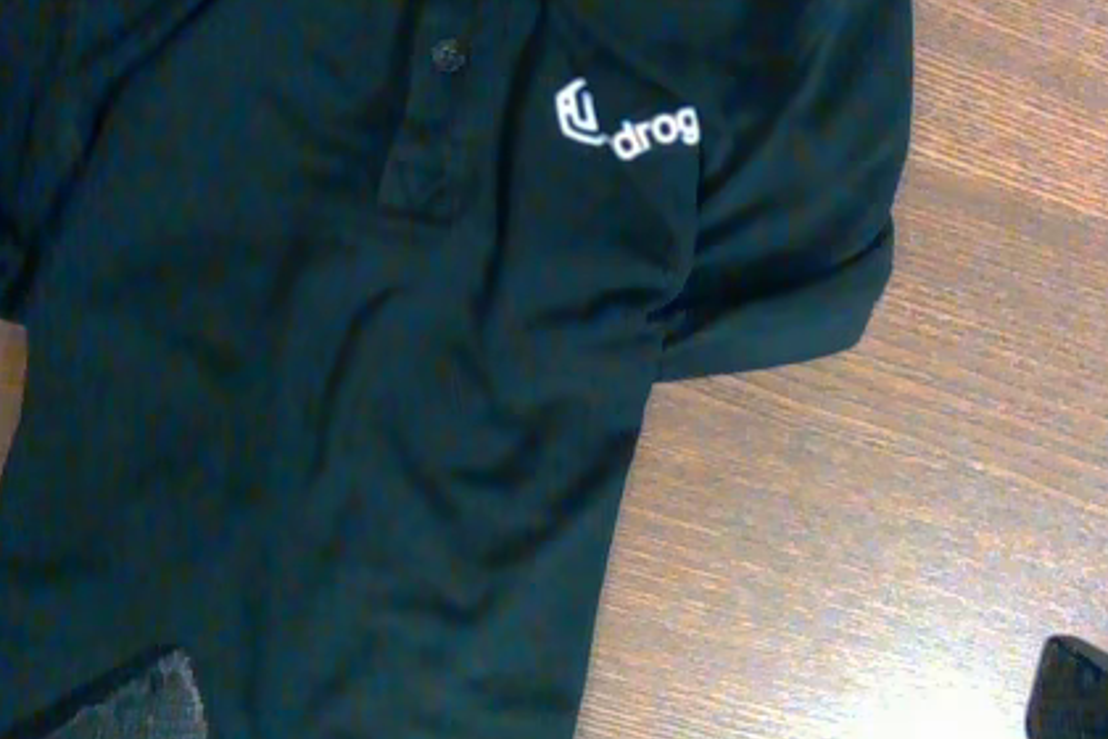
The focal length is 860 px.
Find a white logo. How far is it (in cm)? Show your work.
Location: (676, 128)
Opposite edges: (556, 108), (697, 144)
Span in pixels = sqrt((697 - 556)^2 + (144 - 108)^2) = 146 px
Actual span ≈ 4.8 cm
Depth = focal length * actual span / span in pixels = 860 * 4.8 / 146 = 28.3 cm
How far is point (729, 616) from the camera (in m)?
0.312
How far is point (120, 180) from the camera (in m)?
0.278
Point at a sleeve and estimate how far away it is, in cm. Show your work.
Location: (805, 154)
Opposite edges: (709, 139), (895, 188)
Span in pixels = sqrt((895 - 709)^2 + (188 - 139)^2) = 192 px
Actual span ≈ 6.7 cm
Depth = focal length * actual span / span in pixels = 860 * 6.7 / 192 = 30.0 cm
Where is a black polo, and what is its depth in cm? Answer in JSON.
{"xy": [389, 175], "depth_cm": 27.7}
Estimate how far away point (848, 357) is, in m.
0.310
